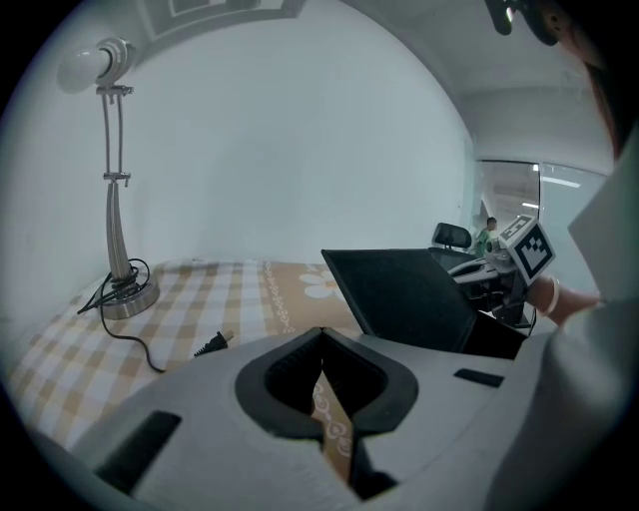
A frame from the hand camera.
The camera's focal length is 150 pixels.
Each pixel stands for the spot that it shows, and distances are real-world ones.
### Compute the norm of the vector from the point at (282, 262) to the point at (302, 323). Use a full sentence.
distance from the point at (282, 262) to the point at (302, 323) is roughly 29.0 cm

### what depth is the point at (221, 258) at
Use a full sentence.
In this image, the depth of the point at (221, 258) is roughly 41.7 cm.

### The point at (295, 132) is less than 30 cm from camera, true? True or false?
False.

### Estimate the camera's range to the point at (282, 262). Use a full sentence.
From the viewpoint of this photo, the point at (282, 262) is 50.6 cm away.

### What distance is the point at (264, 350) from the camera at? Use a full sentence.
Looking through the camera, the point at (264, 350) is about 7.2 cm away.

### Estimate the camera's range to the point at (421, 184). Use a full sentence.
Along the camera's viewing axis, the point at (421, 184) is 77.1 cm out.

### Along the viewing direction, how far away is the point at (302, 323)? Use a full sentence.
As far as I can tell, the point at (302, 323) is 24.9 cm from the camera.

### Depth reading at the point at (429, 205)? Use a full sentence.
Measured from the camera, the point at (429, 205) is 86.9 cm away.

